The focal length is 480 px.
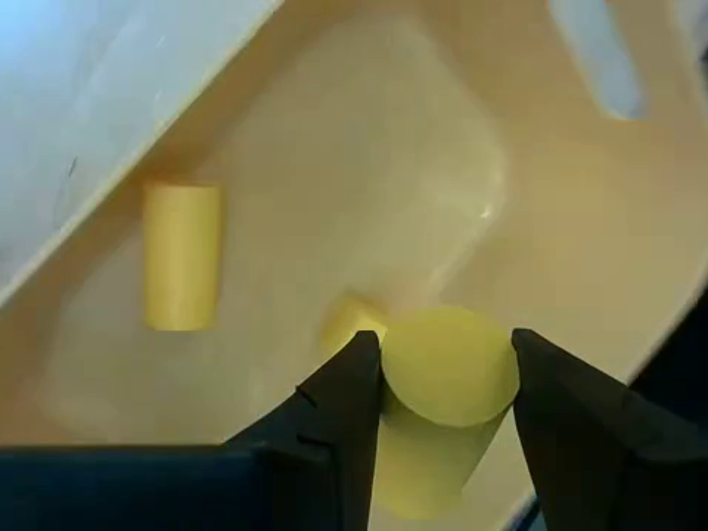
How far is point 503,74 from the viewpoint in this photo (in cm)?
22.2

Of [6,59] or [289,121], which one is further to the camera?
[289,121]

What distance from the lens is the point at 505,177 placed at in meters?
0.269

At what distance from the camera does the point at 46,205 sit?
0.203m

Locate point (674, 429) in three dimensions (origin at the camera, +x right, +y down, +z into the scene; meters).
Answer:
(0.042, 0.021, 0.058)

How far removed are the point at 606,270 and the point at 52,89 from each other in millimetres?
256

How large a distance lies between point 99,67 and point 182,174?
4.9 cm

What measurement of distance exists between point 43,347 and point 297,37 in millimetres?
176

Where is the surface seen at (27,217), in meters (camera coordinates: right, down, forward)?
(-0.130, -0.019, 0.202)

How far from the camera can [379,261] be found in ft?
0.878

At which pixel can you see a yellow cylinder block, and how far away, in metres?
[434,387], 0.088 metres

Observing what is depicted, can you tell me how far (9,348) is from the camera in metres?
0.212

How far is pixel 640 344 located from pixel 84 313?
0.254 m

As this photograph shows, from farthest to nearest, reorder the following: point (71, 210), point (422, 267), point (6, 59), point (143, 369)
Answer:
point (422, 267), point (143, 369), point (71, 210), point (6, 59)

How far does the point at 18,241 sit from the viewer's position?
8.02 inches

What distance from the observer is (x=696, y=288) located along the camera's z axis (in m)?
0.202

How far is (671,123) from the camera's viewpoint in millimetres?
173
